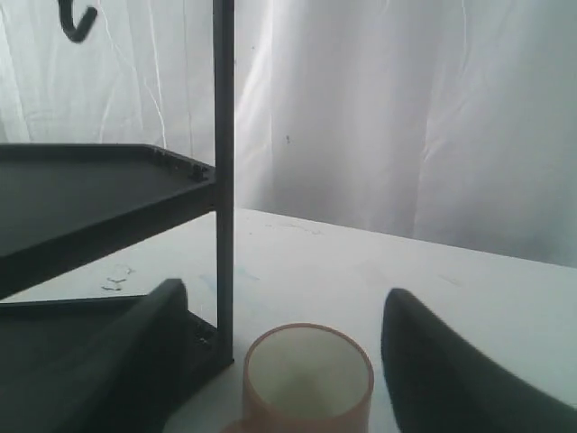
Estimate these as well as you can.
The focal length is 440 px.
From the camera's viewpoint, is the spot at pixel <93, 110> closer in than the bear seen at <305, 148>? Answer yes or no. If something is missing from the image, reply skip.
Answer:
skip
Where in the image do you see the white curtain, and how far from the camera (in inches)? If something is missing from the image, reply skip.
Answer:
<406, 108>, 25.3 inches
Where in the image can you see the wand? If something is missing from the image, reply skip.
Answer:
skip
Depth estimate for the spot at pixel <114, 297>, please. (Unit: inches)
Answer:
Approximately 17.6 inches.
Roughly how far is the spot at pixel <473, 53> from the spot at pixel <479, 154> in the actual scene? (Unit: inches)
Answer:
Approximately 5.4 inches.
